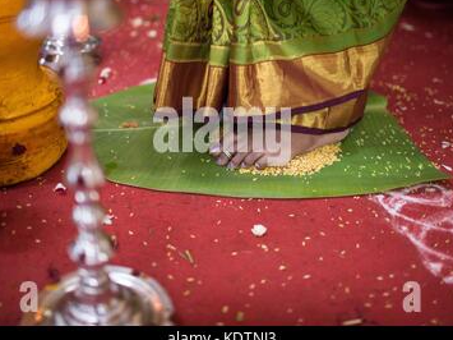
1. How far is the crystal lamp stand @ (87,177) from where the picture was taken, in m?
0.96 metres
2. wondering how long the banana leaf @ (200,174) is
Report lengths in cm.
54 centimetres
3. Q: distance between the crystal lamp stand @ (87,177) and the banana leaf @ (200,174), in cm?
36 centimetres
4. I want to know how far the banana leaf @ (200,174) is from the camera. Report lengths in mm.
1304 millimetres
